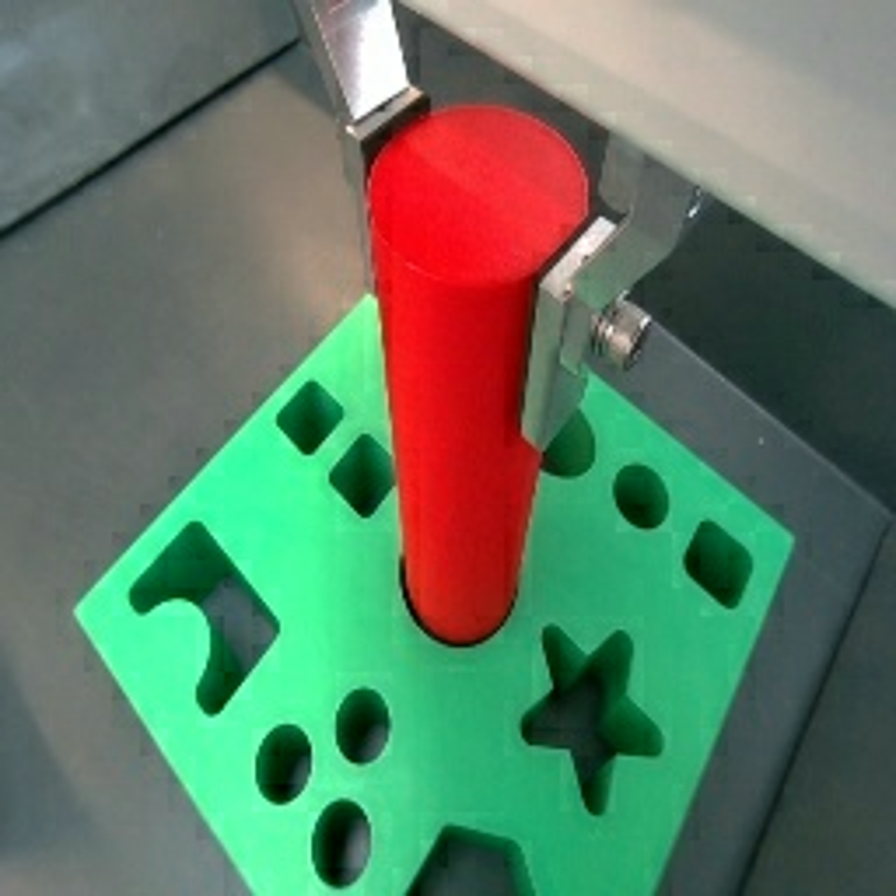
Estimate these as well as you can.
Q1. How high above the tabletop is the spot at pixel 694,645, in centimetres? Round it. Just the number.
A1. 5

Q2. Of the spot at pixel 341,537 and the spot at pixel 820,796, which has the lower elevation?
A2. spot at pixel 820,796

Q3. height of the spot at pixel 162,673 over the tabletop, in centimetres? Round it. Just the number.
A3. 5

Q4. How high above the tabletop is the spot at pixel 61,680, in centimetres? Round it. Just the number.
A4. 0

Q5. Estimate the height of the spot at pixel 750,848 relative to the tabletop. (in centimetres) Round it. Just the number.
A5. 0

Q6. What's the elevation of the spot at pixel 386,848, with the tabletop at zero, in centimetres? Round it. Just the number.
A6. 5

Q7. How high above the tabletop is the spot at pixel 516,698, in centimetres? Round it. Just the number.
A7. 5

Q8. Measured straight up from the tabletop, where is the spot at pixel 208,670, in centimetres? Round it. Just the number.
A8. 5

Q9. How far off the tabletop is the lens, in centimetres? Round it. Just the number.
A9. 28

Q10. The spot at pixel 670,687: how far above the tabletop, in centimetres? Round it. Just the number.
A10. 5

